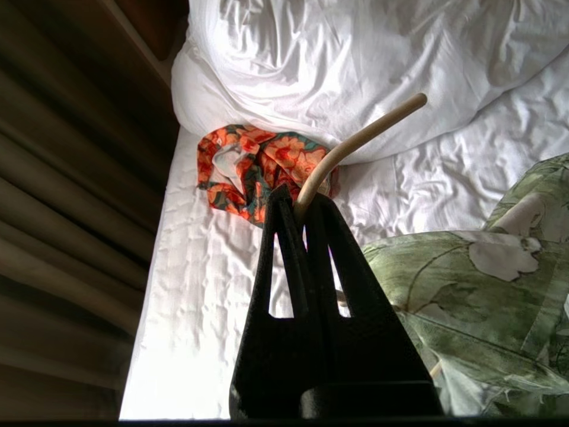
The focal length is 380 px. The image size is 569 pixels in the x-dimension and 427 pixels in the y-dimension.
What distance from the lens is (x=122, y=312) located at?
151.9 centimetres

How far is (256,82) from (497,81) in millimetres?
505

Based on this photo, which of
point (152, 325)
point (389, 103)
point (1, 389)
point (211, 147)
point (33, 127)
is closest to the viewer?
point (389, 103)

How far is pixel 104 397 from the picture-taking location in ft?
5.21

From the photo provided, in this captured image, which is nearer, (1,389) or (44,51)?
(1,389)

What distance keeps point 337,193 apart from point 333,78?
0.26 m

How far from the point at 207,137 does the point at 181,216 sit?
238 mm

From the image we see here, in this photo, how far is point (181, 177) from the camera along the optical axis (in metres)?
1.19

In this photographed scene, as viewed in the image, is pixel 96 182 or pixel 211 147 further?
pixel 96 182

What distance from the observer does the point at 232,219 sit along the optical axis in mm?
989

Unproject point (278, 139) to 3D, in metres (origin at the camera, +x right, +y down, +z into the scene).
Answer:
(-0.016, -0.180, 0.921)

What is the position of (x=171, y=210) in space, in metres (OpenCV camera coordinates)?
(-0.337, -0.008, 1.121)

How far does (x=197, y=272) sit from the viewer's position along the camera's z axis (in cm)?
94.5

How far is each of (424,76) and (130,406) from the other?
93.1 centimetres

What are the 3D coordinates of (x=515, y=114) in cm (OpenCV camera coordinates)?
(46.8, -20.0, 78.2)

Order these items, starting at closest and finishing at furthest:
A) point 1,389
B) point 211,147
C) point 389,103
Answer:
point 389,103, point 211,147, point 1,389

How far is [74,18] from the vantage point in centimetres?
164.9

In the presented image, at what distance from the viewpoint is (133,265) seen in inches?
65.63

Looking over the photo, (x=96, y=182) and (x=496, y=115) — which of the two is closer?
(x=496, y=115)

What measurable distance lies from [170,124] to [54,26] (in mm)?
683

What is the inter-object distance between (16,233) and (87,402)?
0.75 meters

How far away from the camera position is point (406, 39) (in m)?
0.75

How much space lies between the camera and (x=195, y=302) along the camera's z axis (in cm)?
89.8
